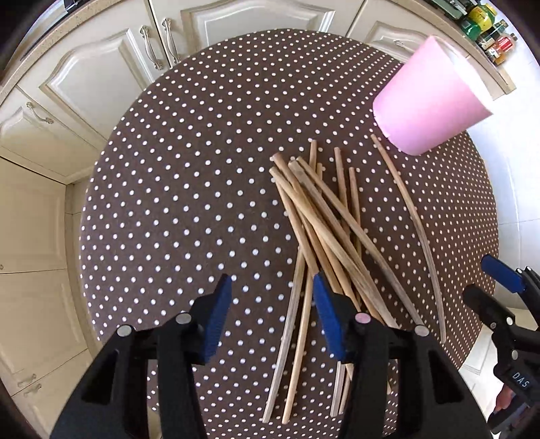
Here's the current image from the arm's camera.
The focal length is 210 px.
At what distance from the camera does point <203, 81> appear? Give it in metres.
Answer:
0.134m
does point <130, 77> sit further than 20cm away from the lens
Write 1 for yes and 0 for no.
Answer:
1
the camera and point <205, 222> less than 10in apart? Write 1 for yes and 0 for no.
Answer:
1
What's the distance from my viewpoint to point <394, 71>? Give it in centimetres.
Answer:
17.1cm
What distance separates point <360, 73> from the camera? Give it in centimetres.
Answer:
15.9cm
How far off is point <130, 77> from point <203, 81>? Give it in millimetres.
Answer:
422mm
